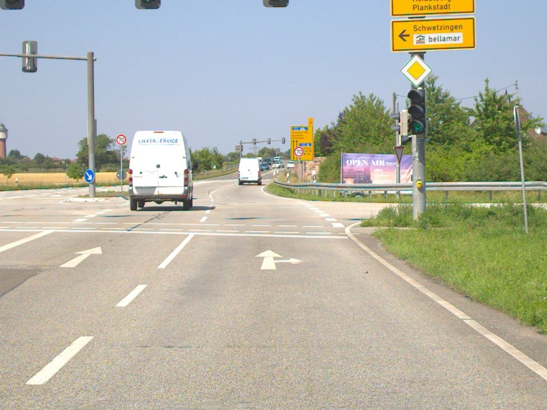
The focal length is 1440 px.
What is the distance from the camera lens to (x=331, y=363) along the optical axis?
11.5 m

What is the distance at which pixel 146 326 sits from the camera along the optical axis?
14.2 metres

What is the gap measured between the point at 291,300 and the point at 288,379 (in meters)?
6.38

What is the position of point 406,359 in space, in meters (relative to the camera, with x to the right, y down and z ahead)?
(1.09, 1.26, 11.77)

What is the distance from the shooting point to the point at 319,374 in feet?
35.7

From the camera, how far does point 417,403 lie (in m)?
9.60

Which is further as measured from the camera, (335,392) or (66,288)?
(66,288)

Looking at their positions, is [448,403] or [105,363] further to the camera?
[105,363]

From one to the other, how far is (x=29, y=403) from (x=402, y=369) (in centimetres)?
308

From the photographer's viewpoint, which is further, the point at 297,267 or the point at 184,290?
the point at 297,267

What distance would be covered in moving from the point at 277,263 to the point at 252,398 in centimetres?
1384

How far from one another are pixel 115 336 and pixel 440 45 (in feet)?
77.2

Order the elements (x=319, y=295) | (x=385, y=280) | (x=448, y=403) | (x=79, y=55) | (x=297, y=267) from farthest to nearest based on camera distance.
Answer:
(x=79, y=55) → (x=297, y=267) → (x=385, y=280) → (x=319, y=295) → (x=448, y=403)

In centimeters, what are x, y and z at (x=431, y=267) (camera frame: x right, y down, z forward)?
(245, 97, 2241)

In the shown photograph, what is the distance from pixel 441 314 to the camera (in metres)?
15.4

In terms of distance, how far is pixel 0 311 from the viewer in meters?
15.4

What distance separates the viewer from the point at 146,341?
12918 mm

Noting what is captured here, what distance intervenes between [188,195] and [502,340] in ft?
111

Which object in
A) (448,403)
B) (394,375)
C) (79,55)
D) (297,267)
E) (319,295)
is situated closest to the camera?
(448,403)

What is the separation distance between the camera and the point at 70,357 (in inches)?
462

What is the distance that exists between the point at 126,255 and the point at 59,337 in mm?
11855

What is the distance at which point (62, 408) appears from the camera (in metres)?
9.29

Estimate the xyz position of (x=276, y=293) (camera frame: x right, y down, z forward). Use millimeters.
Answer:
(30, 1101, 18092)
